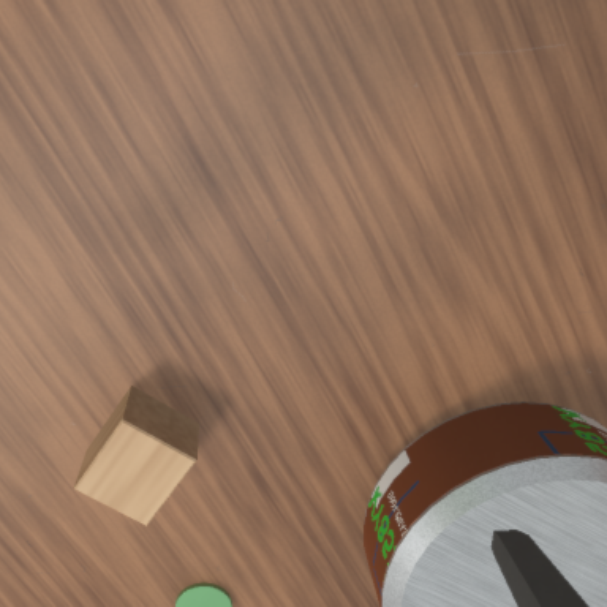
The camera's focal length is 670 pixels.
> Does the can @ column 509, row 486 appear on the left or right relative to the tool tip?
Right
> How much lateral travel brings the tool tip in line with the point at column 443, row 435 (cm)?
Right 7 centimeters
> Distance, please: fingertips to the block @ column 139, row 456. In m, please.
0.06 meters
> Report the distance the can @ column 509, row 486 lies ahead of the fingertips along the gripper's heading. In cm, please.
4 centimeters
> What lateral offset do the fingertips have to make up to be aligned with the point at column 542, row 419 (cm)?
Right 9 centimeters
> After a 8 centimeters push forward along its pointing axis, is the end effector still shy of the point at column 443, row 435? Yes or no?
No
